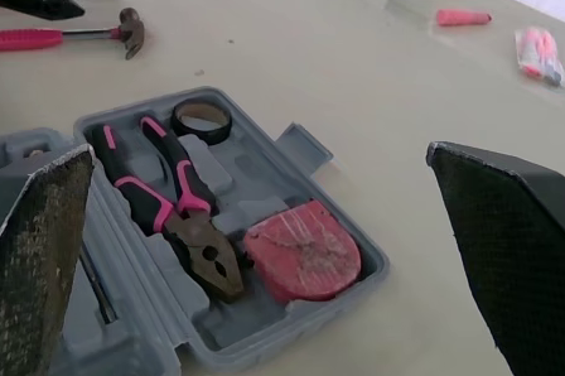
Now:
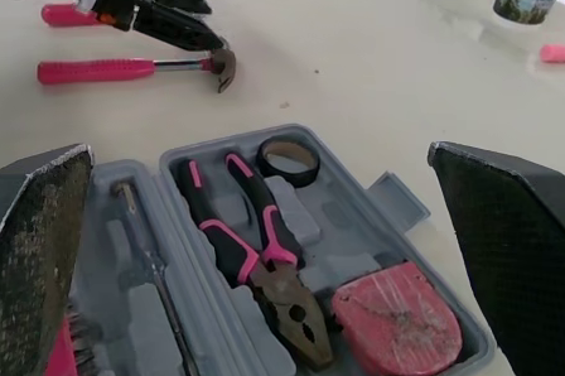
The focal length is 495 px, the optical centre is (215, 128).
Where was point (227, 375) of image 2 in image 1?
[143, 312]
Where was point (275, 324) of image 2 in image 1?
[189, 264]
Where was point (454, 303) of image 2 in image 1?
[355, 232]
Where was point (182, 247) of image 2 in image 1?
[96, 203]
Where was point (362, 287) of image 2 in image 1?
[271, 224]
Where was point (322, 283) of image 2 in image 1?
[234, 226]
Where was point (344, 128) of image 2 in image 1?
[257, 89]
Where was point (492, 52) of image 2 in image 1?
[394, 18]
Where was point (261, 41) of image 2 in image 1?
[176, 14]
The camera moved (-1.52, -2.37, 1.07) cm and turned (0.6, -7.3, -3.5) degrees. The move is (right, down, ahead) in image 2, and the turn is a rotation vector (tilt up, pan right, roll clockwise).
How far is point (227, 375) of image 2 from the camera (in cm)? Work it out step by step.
Same point in image 1: (143, 312)
Lens distortion: small
Corrected for the turn = (143, 312) rotated by (-0.6, 7.3, 3.5) degrees = (195, 313)
Disparity in y = 313 − 375 = -62 px
Pixels from centre = 313 − 128 = 185 px
Depth = (focal length × move down − pixels from centre × move ahead) ÷ disparity = (495 × (-2.37) − 185 × 1.07) ÷ (-62) = (-1173.15 − 197.95) ÷ (-62) = -1371.1 ÷ (-62) = 22.1 cm
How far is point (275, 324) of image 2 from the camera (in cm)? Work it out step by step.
Same point in image 1: (189, 264)
Lens distortion: small
Corrected for the turn = (189, 264) rotated by (-0.6, 7.3, 3.5) degrees = (244, 270)
Disparity in y = 270 − 324 = -54 px
Pixels from centre = 270 − 128 = 142 px
Depth = (focal length × move down − pixels from centre × move ahead) ÷ disparity = (495 × (-2.37) − 142 × 1.07) ÷ (-54) = (-1173.15 − 151.94) ÷ (-54) = -1325.09 ÷ (-54) = 24.5 cm
